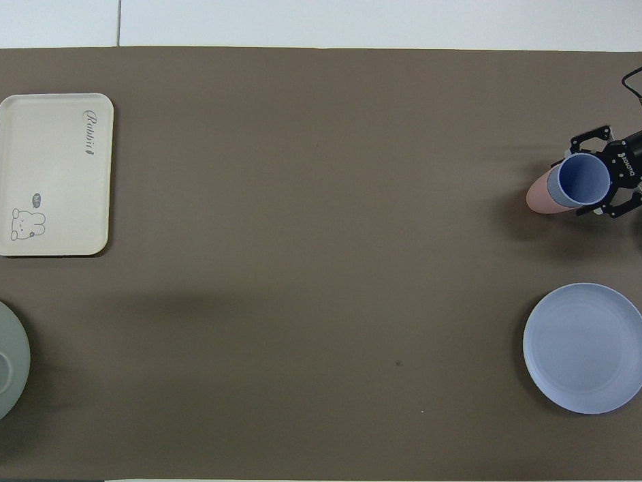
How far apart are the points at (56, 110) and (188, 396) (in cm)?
59.0
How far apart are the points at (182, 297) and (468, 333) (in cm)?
52.1
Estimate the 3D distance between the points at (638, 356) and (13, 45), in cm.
130.0
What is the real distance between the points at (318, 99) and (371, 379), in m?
0.529
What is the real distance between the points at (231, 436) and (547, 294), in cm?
61.9
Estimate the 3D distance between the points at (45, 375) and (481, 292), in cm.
79.2
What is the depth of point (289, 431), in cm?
81.8
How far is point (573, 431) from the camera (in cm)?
81.9
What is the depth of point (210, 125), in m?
0.886
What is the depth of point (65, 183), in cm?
86.7
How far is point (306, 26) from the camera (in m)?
0.915
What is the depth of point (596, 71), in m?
0.894
